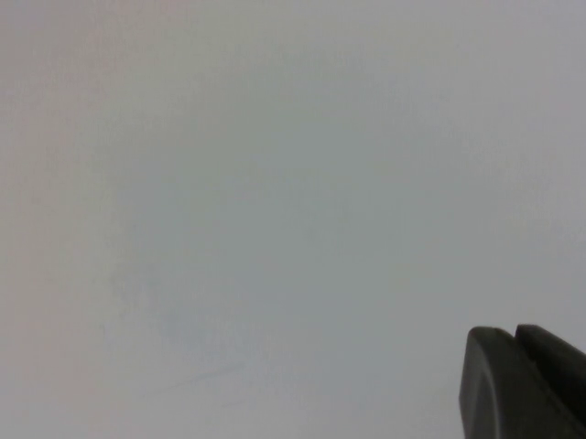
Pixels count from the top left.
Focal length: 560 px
### how much behind pixel (501,418) is pixel (2,133)
[A] 1357 millimeters
[B] 310 millimeters
[C] 830 millimeters
[D] 508 millimeters
[B] 310 millimeters

### Would pixel (504,351) be more than 60 millimeters from the camera in this shot?
[A] Yes
[B] No
[A] Yes

### From the camera, how far is pixel (2,393)?
[A] 248 millimeters
[B] 393 millimeters
[C] 623 millimeters
[B] 393 millimeters

### What is the Euclidean distance between pixel (2,133) and pixel (504,351)?
[A] 178 millimeters
[B] 390 millimeters
[B] 390 millimeters

